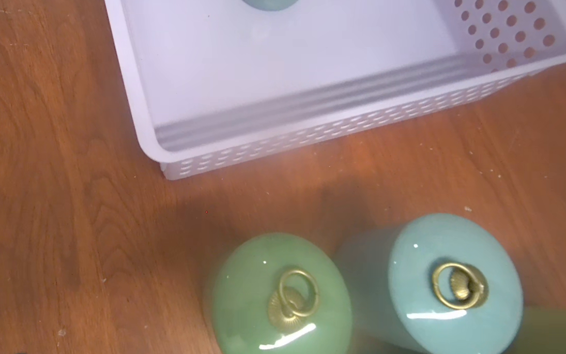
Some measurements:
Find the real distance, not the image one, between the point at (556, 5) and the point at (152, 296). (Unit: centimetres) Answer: 37.6 centimetres
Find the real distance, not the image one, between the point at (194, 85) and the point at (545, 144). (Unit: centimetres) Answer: 33.2 centimetres
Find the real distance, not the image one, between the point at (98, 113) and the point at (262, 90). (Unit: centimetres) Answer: 14.8 centimetres
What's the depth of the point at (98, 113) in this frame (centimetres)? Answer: 27.1 centimetres
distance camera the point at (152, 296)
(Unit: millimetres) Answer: 255 millimetres
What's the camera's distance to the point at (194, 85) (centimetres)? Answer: 30.3 centimetres
